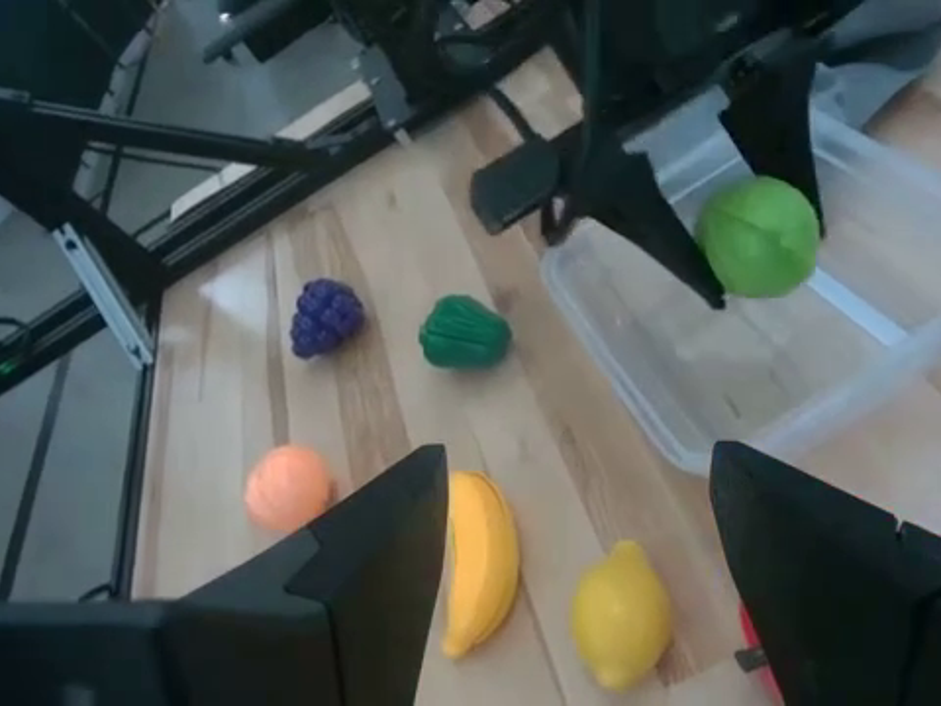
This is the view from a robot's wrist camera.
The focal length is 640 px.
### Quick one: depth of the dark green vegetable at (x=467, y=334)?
The dark green vegetable at (x=467, y=334) sits about 40.0 cm away.

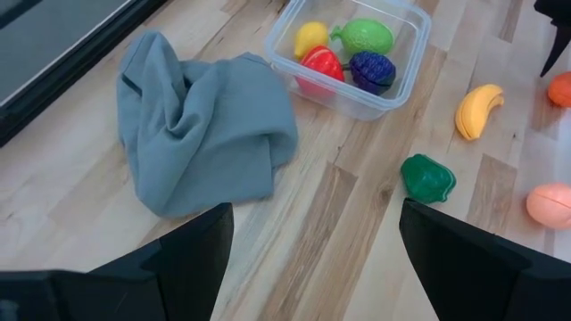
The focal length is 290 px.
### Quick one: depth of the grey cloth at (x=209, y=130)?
The grey cloth at (x=209, y=130) sits about 28.8 cm away.

